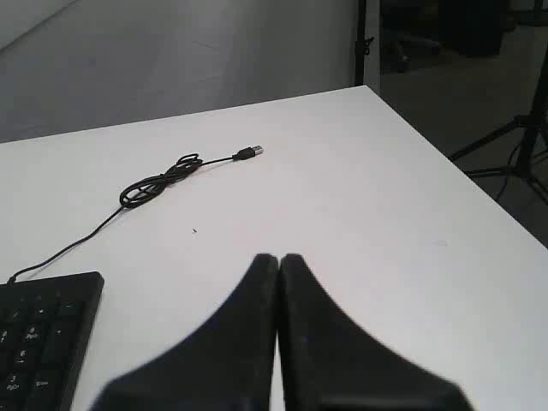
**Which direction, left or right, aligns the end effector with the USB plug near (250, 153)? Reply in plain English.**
To grasp the USB plug near (250, 153), the jaws have to slide left.

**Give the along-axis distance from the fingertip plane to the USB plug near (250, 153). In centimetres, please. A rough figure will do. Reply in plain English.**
The USB plug near (250, 153) lies ahead of the gripper tips, along the gripper axis, by 40 centimetres.

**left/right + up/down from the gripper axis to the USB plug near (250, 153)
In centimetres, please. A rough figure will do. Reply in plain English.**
To line the gripper up with the USB plug near (250, 153) in its own frame, it should move 3 centimetres to the left and 7 centimetres down.

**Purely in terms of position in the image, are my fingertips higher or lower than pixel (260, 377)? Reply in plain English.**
The fingertips are higher in the image.

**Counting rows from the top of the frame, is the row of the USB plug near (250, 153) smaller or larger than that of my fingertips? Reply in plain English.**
The row number is smaller for the USB plug near (250, 153).

